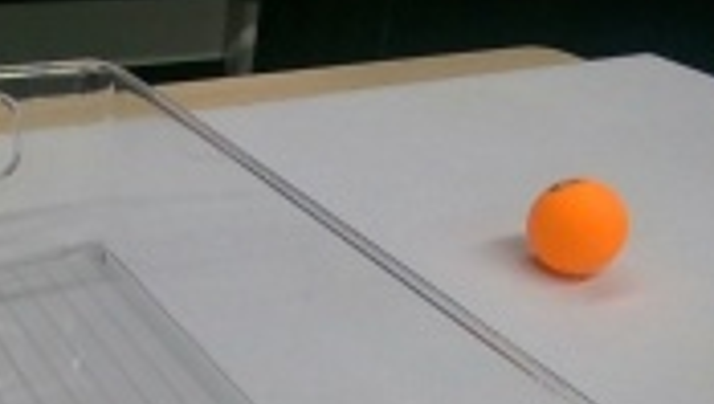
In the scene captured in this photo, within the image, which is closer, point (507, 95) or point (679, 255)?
point (679, 255)

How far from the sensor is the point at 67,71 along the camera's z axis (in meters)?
0.31

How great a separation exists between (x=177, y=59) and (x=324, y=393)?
188.5cm

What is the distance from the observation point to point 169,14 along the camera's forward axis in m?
2.00

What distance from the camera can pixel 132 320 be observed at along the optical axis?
12.48 inches

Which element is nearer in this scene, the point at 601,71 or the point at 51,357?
the point at 51,357

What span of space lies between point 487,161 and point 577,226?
6.04 inches

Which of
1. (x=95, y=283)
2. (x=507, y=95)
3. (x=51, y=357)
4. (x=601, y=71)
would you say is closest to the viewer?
(x=51, y=357)

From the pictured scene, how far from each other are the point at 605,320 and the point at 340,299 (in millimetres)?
180

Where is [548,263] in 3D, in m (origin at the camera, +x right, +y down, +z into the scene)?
(0.080, 0.027, 0.399)

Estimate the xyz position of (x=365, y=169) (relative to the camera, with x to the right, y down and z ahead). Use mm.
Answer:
(2, -17, 495)

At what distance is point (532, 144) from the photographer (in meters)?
0.57

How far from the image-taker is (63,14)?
1.85 m

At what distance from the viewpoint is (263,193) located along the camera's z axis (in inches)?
10.21

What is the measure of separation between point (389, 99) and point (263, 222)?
1.177 feet

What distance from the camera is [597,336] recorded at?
1.219 feet

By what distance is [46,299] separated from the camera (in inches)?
12.48

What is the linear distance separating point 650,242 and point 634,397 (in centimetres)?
14.9

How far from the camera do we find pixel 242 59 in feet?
6.81

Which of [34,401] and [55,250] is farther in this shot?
[55,250]

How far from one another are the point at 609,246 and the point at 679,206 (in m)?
0.15

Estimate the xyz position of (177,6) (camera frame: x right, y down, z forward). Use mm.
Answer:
(-410, -442, 2004)

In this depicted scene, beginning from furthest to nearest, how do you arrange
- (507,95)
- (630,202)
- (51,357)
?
(507,95) → (630,202) → (51,357)
